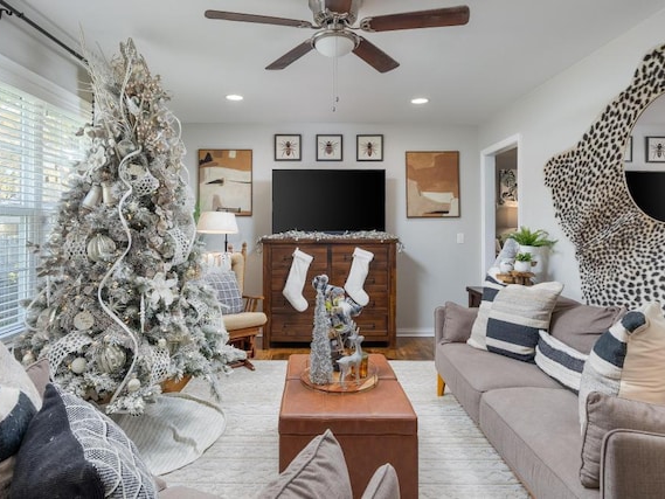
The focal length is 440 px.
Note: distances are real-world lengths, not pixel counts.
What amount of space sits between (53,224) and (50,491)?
2153 mm

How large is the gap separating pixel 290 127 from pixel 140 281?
3.15 m

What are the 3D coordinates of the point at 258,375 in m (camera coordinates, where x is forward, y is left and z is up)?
(3.63, 0.62, -1.05)

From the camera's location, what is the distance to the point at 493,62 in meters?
3.17

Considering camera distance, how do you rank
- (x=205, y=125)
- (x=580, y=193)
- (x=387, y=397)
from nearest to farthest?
(x=387, y=397) → (x=580, y=193) → (x=205, y=125)

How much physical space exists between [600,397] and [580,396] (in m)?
0.43

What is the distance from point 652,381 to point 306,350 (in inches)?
131

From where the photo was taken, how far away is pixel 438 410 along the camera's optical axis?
297 centimetres

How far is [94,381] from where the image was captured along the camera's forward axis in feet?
7.37

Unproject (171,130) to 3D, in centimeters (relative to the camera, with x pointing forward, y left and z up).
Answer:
(266, 100, 73)

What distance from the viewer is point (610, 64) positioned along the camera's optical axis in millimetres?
2860

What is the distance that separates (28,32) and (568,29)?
3.22m

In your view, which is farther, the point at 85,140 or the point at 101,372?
the point at 85,140

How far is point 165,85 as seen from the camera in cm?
361

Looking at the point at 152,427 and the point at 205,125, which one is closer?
the point at 152,427

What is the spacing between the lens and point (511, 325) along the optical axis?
8.86 ft

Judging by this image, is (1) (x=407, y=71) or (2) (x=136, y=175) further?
(1) (x=407, y=71)

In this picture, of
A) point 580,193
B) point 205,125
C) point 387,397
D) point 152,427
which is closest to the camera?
point 387,397

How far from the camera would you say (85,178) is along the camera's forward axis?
7.96ft

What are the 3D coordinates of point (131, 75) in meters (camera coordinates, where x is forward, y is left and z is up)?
(2.48, 1.16, 1.00)

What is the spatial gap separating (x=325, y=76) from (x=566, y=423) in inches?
110

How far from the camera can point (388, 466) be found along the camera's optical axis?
77 cm

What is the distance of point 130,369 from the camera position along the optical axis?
7.59ft
